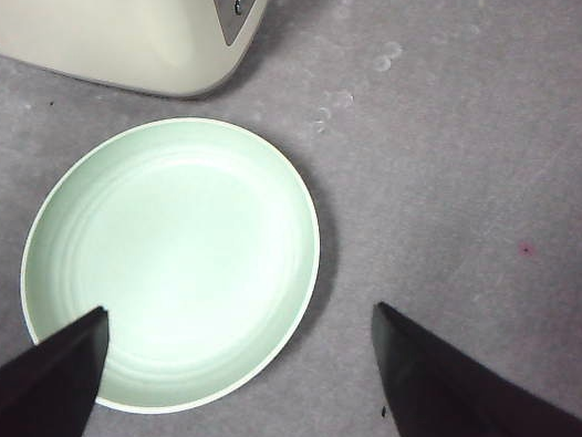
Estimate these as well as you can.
Starting from the centre of the picture, which direction leads away from the toaster, right or left?
Answer:
Right.
Which side of the photo is the toaster not on, right or left?
Answer:
Right.
